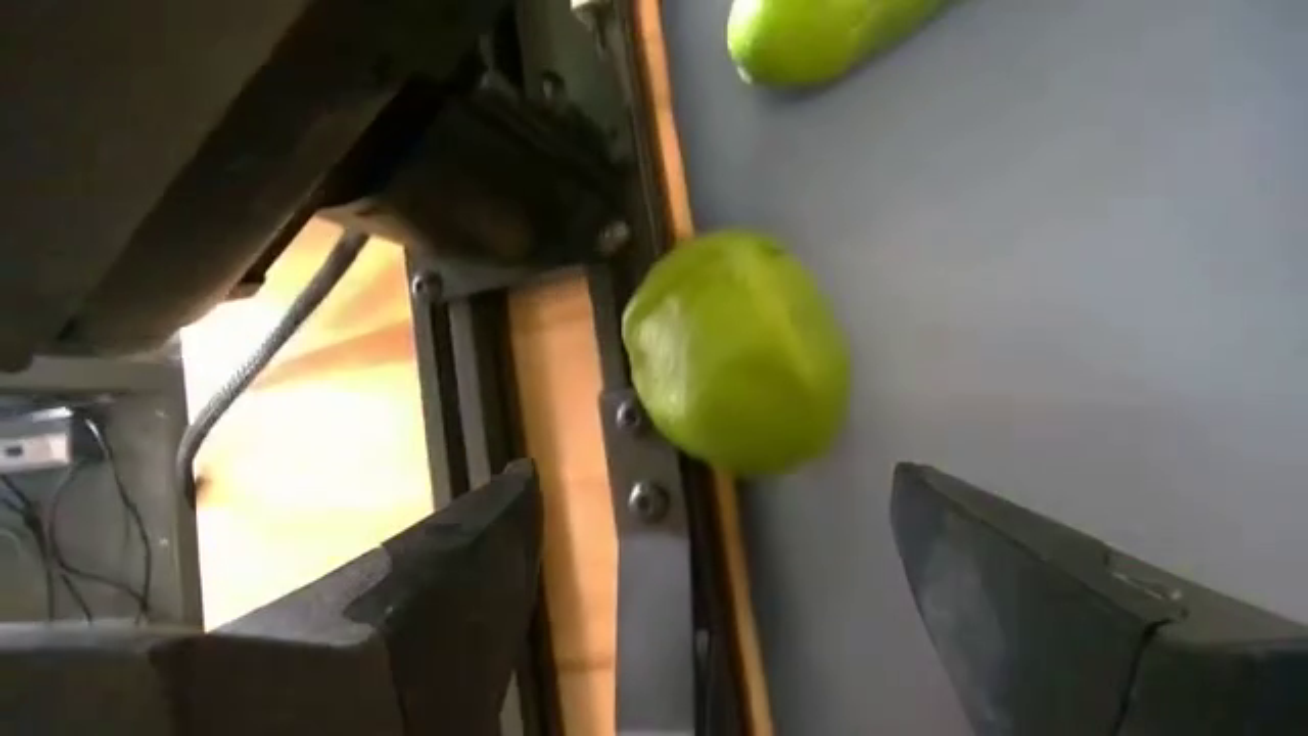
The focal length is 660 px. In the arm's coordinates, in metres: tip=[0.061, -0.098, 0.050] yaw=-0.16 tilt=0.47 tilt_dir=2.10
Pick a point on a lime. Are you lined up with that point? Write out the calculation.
Lime: at (736, 352)
Spot straight below the gripper: (754, 467)
Error right in the picture ≈ -0.003 m
Error up in the picture ≈ 0.024 m
Picture right, in the arm's axes = (cos(yaw), sin(yaw)) = (cos(-0.16), sin(-0.16)) = (0.987, -0.159)
Picture up, in the arm's axes = (-sin(yaw), cos(yaw)) = (0.159, 0.987)
Move = error right · picture right + error up · picture up = -0.003 · (0.987, -0.159) + 0.024 · (0.159, 0.987) = (0.001, 0.024) m
Target = tip + move = (0.061, -0.098) + (0.001, 0.024) = (0.062, -0.074) m
Length of the move = √(0.001² + 0.024²) = 0.024 m
Lined up (within 0.02 m)? 0.024 ≥ 0.02, so no
